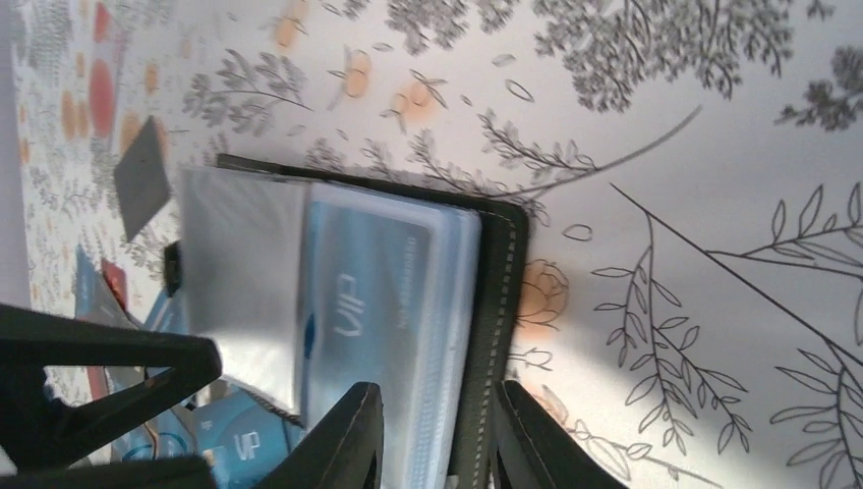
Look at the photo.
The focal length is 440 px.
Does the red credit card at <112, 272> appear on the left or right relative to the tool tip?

Left

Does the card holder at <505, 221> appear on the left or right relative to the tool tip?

Right

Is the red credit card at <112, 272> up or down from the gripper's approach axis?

Down

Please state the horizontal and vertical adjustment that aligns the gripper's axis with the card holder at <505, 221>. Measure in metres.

0.016 meters to the right and 0.029 meters up

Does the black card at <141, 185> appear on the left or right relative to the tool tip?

Left

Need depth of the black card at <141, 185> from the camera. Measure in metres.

About 0.275 meters

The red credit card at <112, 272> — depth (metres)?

About 0.327 meters

